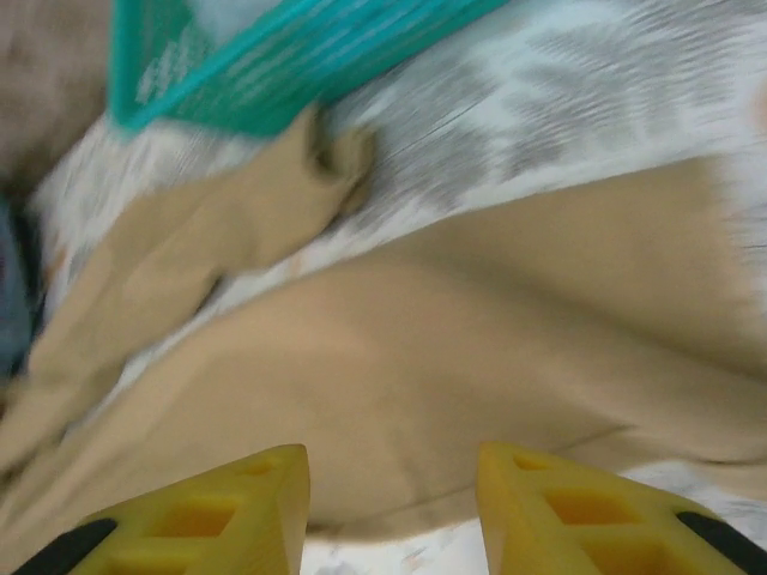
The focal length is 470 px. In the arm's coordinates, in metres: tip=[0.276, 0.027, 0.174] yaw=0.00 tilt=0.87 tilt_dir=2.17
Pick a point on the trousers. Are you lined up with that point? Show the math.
Trousers: at (396, 361)
Going straight down, the gripper lands at: (577, 426)
Gap right in the image ≈ -0.102 m
Gap up in the image ≈ 0.038 m
Image right, in the arm's axes = (cos(yaw), sin(yaw)) = (cos(0.00), sin(0.00)) = (1.000, 0.000)
Image up, in the arm's axes = (-sin(yaw), cos(yaw)) = (0.000, 1.000)
Move = gap right × image right + gap up × image up = -0.102 × (1.000, 0.000) + 0.038 × (0.000, 1.000) = (-0.102, 0.038) m
Goal = tip + move = (0.276, 0.027) + (-0.102, 0.038) = (0.174, 0.065) m
Distance to move = √((-0.102)² + 0.038²) = 0.109 m
Lined up (within 0.02 m)? 0.109 ≥ 0.02, so no
